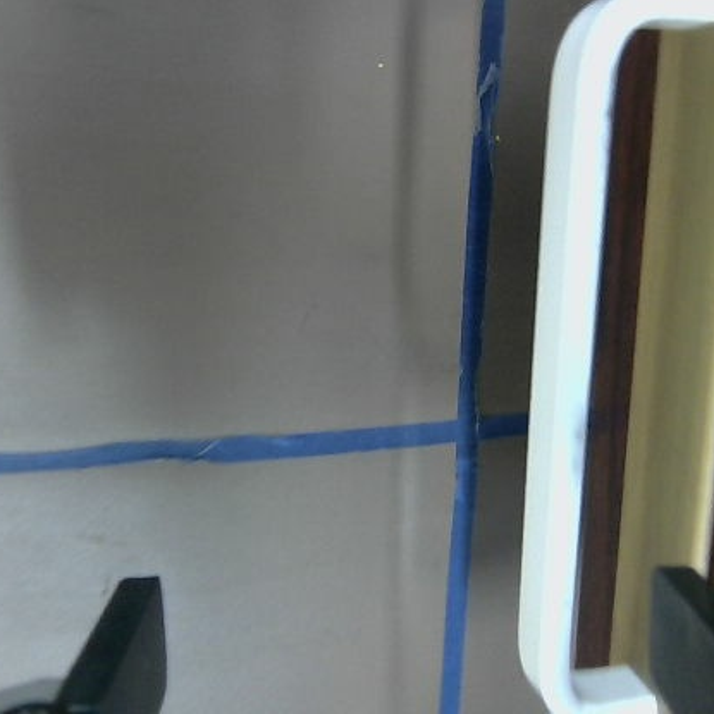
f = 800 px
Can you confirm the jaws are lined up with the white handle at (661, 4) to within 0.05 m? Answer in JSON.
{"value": false}
